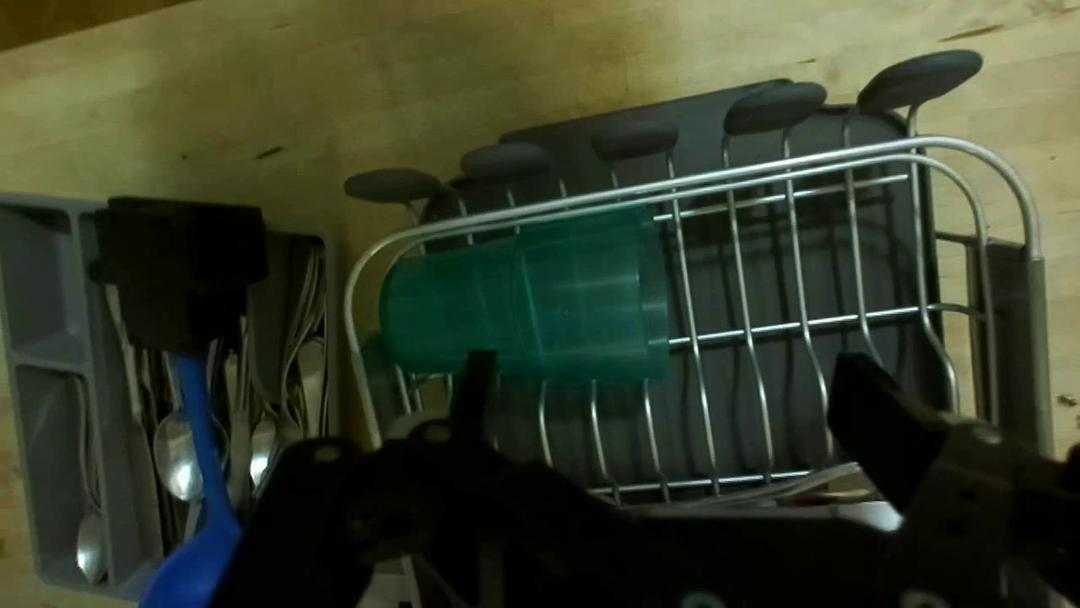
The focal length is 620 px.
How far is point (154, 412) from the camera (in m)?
0.466
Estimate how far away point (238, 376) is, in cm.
45.3
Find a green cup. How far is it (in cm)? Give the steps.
Location: (549, 294)
Edges: (382, 331), (666, 290)
Size in the image = √((666 − 382)² + (331 − 290)²) = 287 px
Real size ≈ 14.8 cm
Depth = focal length × real size ÷ size in the image = 620 × 14.8 ÷ 287 = 32.0 cm
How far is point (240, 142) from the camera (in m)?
0.437
